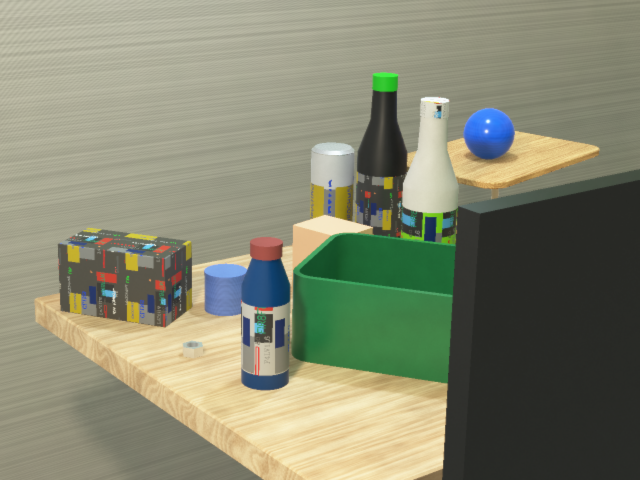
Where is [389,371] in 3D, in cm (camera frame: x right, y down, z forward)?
(6.7, 12.7, 120.8)

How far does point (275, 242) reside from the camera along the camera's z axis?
3.765ft

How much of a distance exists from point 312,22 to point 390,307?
34.47 inches

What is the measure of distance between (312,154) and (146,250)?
0.30 meters

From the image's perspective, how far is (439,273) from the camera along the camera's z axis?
1.33 meters

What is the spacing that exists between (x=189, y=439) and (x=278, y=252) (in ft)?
3.12

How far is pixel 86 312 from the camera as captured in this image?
134.2cm

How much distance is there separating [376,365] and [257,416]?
150 millimetres

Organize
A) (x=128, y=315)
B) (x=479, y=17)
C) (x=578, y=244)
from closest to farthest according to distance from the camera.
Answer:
(x=578, y=244) < (x=128, y=315) < (x=479, y=17)

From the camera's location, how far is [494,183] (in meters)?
1.47

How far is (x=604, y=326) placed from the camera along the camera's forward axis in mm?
890

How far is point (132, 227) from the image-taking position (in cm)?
185.6

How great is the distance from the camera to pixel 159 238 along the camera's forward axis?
4.446 ft

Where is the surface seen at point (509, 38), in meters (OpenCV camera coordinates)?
(0.338, -0.359, 2.236)

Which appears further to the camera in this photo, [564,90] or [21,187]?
[564,90]

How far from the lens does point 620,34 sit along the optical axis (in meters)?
2.42

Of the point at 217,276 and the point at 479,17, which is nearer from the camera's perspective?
the point at 217,276
